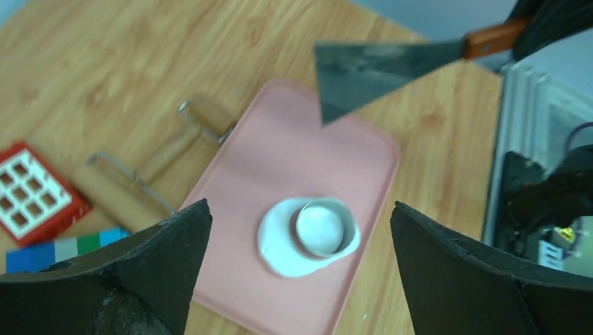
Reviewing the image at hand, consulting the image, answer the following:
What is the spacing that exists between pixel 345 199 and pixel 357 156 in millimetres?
68

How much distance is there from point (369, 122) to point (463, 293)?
40.9 centimetres

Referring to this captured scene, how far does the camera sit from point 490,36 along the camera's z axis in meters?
0.24

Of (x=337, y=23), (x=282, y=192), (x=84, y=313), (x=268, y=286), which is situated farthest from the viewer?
(x=337, y=23)

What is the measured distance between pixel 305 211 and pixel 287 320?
5.03 inches

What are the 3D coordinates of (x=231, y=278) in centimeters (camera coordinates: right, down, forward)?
(-7.3, 12.6, 35.6)

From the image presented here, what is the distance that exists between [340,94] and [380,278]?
257 millimetres

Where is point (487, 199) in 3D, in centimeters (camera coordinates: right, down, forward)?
(29.2, 4.9, 47.0)

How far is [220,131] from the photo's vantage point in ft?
1.29

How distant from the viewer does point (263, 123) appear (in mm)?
431

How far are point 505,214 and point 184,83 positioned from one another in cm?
49.8

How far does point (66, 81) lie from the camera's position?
1.307 feet

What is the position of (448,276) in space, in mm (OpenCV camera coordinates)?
(45, 32, 91)

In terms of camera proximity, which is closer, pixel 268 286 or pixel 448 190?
pixel 268 286

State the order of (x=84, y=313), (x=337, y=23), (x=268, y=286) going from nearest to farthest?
(x=84, y=313) < (x=268, y=286) < (x=337, y=23)

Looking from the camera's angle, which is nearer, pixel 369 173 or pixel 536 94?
pixel 369 173

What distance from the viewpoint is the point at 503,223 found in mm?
451

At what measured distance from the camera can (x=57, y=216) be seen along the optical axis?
0.32 meters

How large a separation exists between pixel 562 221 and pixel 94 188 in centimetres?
55.6

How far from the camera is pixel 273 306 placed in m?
0.35

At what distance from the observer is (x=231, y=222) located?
377 millimetres

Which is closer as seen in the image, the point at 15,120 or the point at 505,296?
the point at 505,296

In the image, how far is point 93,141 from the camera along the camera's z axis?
1.245 feet
